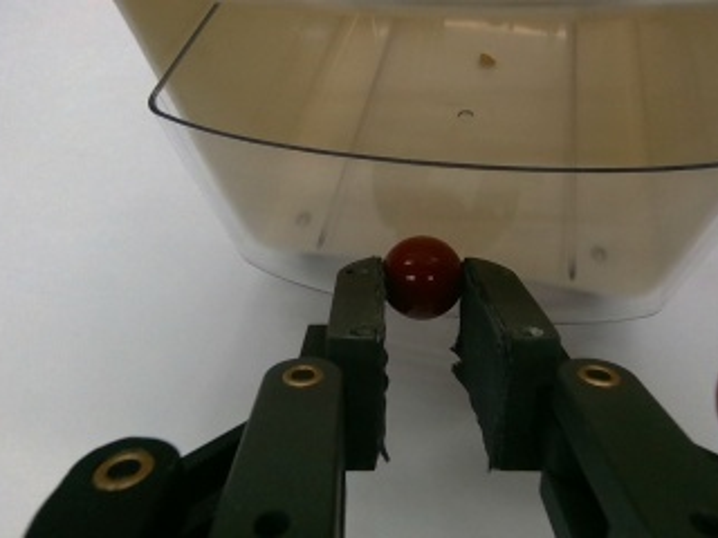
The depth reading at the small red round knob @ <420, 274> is 0.096m.
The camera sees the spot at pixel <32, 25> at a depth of 0.294m.
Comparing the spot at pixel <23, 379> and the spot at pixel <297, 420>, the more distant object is the spot at pixel <23, 379>.
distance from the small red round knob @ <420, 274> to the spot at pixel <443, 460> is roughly 0.066m
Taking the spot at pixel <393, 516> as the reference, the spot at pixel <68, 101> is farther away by 0.120m.
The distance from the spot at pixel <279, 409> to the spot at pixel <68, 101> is 0.250m.
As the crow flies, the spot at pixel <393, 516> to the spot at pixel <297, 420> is 0.083m.
